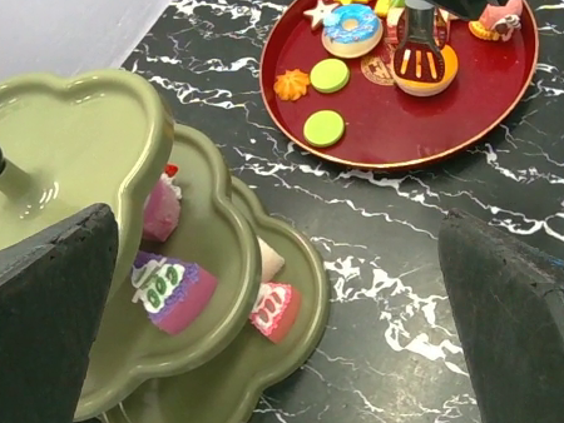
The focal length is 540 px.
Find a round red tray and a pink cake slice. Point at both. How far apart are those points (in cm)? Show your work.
Round red tray: pixel (406, 130), depth ≈ 56.1 cm
Pink cake slice: pixel (174, 284), depth ≈ 36.6 cm
Gap across the image ≈ 23.0 cm
Depth gap = 56.1 − 36.6 = 19.5 cm
Total distance = √(gap across the image² + depth gap²) = √(23.0² + 19.5²) = 30.2 cm
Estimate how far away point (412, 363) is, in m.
0.452
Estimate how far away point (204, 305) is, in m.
0.385
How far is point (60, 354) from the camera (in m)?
0.112
